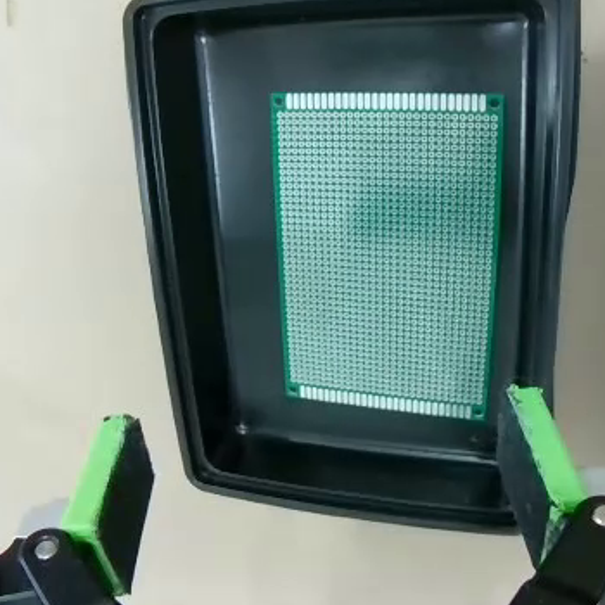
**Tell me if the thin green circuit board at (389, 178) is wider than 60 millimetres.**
yes

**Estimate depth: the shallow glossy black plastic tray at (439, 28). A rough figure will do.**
189 millimetres

